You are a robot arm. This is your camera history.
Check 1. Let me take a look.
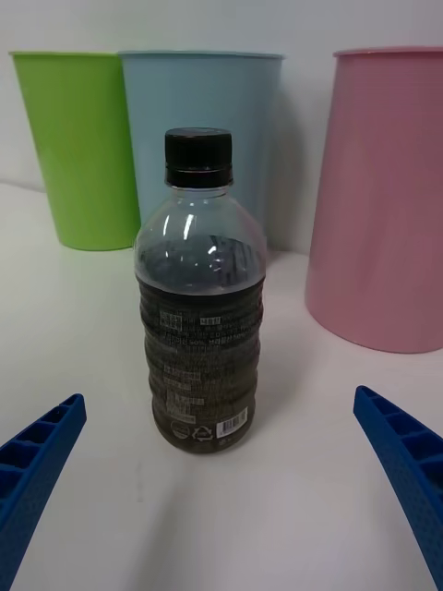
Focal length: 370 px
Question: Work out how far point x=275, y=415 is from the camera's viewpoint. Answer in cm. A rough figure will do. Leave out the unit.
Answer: 26

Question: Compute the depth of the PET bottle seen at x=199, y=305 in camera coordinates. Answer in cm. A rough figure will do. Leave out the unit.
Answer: 17

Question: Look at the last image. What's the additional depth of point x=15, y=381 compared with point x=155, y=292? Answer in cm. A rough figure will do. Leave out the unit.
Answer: 11

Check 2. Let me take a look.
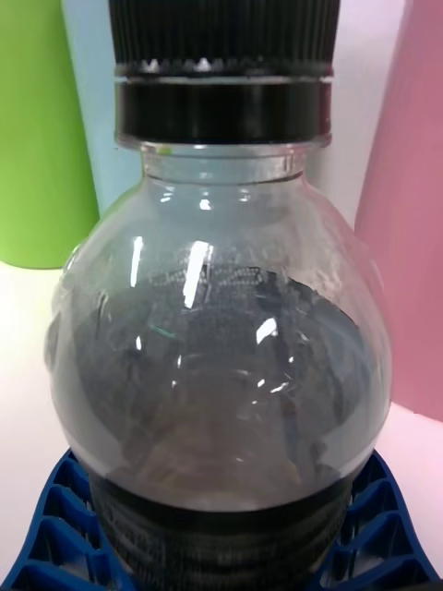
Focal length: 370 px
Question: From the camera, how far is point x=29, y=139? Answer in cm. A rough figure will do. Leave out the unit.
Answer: 30

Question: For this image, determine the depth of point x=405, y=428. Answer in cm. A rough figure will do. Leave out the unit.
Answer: 22

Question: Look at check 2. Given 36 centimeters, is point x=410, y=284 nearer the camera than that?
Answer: yes

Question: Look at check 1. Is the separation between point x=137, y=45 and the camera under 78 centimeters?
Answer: yes

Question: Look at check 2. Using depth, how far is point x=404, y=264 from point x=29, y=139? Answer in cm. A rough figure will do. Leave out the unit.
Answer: 30

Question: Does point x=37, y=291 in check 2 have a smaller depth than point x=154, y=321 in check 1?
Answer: no

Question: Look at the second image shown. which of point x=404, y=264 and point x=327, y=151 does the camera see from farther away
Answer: point x=327, y=151

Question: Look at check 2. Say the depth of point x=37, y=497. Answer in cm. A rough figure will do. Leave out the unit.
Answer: 18

